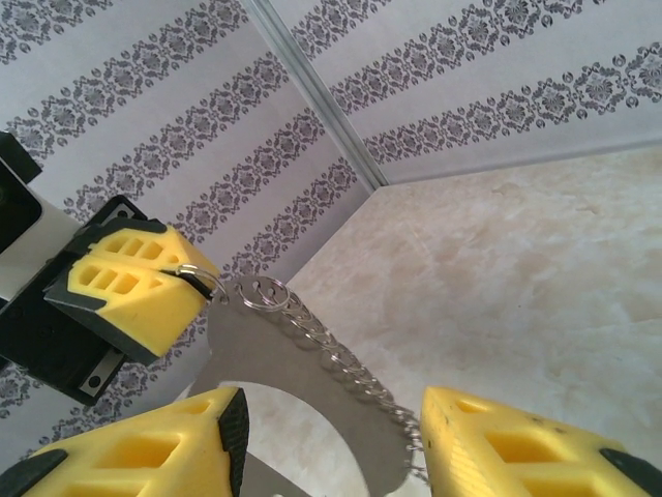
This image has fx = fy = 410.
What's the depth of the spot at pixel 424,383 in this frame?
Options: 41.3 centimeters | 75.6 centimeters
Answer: 41.3 centimeters
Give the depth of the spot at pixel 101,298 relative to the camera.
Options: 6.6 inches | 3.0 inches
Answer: 6.6 inches
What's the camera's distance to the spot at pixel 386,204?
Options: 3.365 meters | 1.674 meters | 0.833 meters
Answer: 0.833 meters
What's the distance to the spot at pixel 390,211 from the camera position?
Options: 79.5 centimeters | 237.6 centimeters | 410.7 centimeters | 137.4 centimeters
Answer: 79.5 centimeters
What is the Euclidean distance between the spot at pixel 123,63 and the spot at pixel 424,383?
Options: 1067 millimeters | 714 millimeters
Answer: 714 millimeters
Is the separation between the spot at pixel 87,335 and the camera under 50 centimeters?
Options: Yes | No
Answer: Yes
